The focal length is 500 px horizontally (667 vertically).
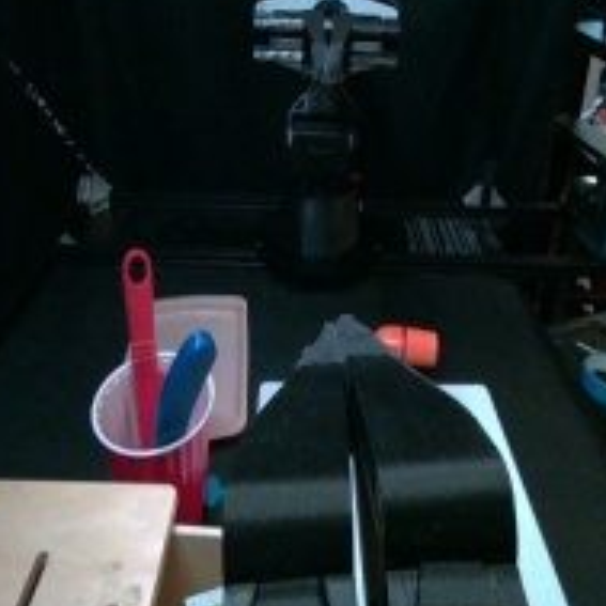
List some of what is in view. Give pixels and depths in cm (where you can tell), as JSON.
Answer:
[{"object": "blue knife", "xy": [187, 367], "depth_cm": 35.8}, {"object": "red knife", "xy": [136, 303], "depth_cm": 37.0}, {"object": "white cutting board", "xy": [533, 537], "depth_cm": 41.6}, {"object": "flat pink tray", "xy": [219, 335]}, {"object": "glossy red cup", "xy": [161, 485], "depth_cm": 32.8}]

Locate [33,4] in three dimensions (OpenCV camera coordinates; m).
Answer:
(-0.388, -0.322, 0.702)

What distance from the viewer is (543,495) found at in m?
0.446

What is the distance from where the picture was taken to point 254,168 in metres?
0.934

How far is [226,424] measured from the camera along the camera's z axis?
1.683 ft

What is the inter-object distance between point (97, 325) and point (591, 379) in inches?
24.17

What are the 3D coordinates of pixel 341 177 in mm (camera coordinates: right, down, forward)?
(54, -131, 680)

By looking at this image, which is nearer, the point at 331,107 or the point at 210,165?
the point at 331,107

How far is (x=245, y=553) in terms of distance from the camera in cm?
6.6

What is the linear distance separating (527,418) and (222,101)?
2.117 feet

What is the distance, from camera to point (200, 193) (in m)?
0.946

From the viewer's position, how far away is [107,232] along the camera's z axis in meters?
0.825

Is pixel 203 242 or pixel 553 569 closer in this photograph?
pixel 553 569

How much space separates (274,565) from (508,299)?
0.663 metres

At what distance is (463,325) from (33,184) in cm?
61.8

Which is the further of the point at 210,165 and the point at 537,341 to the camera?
the point at 210,165

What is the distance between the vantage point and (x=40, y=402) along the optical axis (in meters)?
0.550

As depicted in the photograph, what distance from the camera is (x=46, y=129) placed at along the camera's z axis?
2.444 ft
